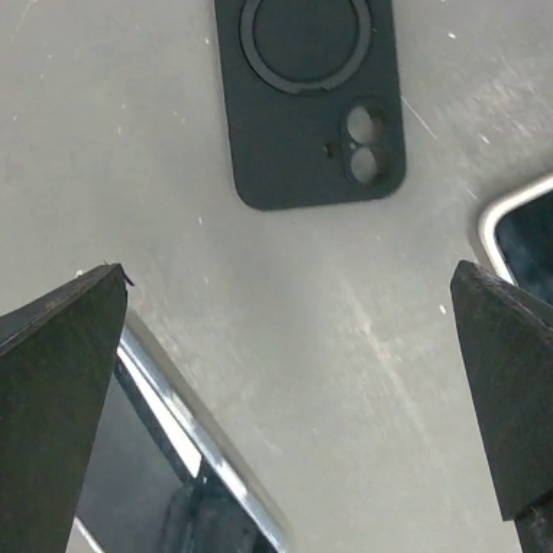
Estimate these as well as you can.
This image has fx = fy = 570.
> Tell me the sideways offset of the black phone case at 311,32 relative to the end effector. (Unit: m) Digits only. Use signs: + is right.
0.010
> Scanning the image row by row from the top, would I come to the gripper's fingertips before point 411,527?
yes
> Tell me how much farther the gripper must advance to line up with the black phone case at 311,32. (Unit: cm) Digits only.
13.0
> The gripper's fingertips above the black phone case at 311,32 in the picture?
no
